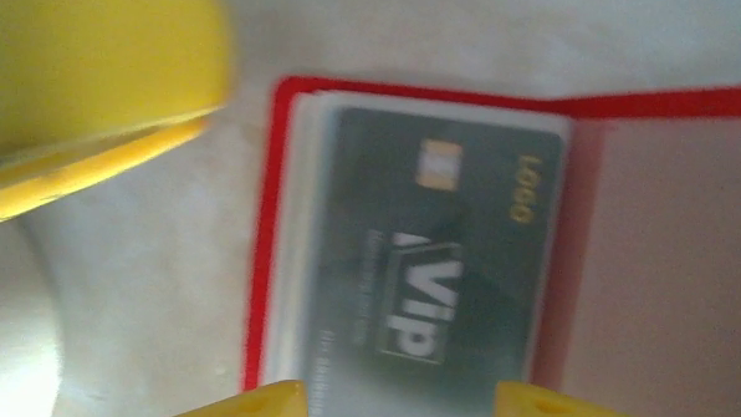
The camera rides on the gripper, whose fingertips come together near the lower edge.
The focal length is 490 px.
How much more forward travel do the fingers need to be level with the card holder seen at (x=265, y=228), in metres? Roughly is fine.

0.06 metres.

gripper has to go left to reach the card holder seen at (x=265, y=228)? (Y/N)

Y.

